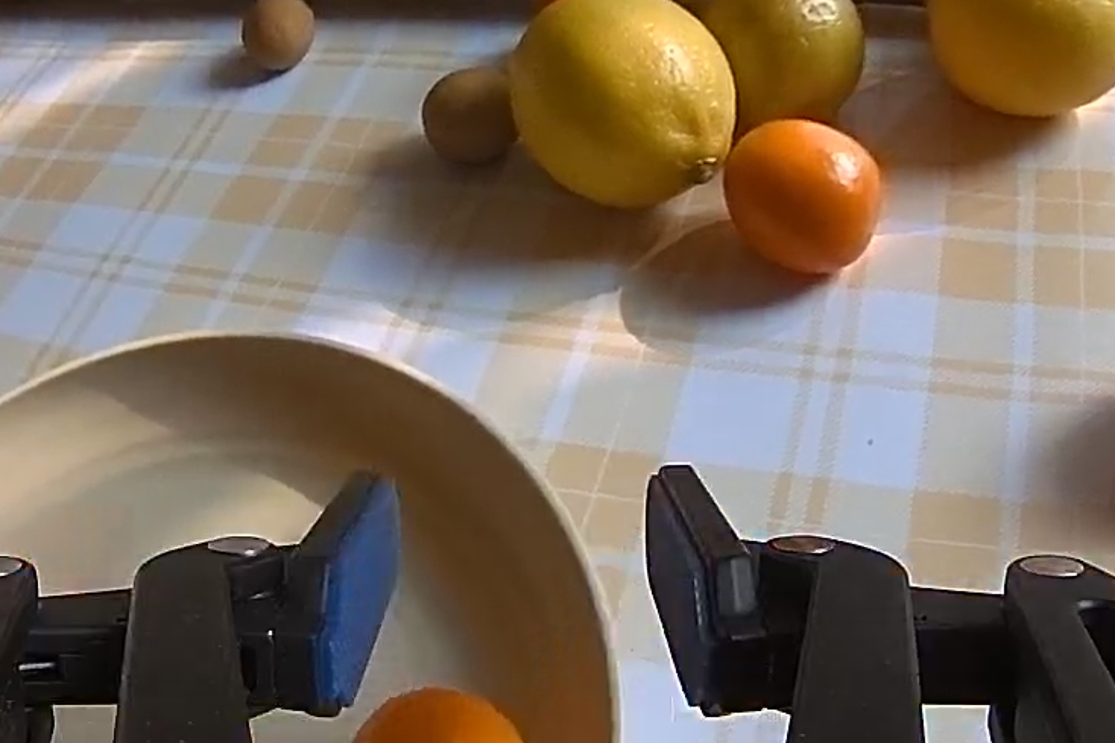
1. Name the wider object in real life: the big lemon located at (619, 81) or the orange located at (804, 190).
the big lemon
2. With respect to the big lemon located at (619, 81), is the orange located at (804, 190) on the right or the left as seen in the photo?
right
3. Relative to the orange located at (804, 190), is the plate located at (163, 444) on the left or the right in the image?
left
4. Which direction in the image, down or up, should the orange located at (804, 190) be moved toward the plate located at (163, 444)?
down
